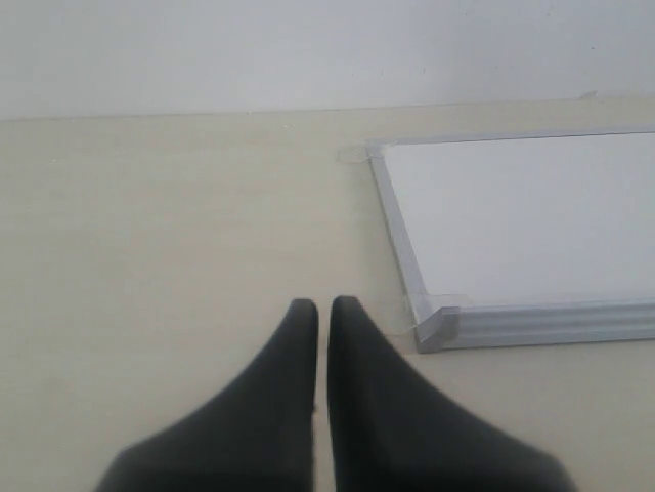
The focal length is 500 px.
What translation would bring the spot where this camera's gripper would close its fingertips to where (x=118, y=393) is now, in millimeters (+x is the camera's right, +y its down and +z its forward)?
(-131, 74, 196)

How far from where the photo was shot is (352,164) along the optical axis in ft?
1.776

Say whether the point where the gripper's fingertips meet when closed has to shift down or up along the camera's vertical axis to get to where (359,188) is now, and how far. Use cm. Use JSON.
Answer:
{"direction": "up", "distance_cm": 6.7}

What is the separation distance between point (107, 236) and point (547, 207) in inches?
15.14

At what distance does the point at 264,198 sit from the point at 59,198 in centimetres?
20.4

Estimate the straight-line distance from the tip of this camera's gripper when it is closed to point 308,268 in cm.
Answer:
28.6

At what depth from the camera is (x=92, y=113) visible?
2.229ft

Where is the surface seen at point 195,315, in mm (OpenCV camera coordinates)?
(-95, 67, 368)

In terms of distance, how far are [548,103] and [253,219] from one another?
1.496 ft

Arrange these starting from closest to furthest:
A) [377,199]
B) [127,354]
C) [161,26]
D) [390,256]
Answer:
[127,354] < [390,256] < [377,199] < [161,26]

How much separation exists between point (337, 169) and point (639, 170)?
0.951 ft

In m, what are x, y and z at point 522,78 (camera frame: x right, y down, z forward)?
(0.262, -0.192, 0.675)

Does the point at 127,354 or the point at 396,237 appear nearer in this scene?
the point at 127,354

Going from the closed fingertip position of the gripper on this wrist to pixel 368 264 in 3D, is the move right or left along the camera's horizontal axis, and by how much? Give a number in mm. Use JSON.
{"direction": "right", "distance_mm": 33}

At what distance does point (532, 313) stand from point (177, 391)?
22.8 cm

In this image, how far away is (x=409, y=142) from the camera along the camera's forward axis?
55.7 cm

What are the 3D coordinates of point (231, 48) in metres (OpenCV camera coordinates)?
(-0.118, -0.220, 0.639)

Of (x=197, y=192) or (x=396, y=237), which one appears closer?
(x=396, y=237)

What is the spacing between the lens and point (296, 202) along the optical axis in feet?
1.584

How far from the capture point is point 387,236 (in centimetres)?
43.1

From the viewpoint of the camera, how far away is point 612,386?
30.2 cm

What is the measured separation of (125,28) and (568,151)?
53.0 centimetres

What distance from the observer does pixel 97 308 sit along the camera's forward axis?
379mm

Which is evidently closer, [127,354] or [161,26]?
[127,354]

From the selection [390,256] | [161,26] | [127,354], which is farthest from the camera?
[161,26]

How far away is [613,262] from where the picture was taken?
377mm

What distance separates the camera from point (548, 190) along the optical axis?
18.09 inches
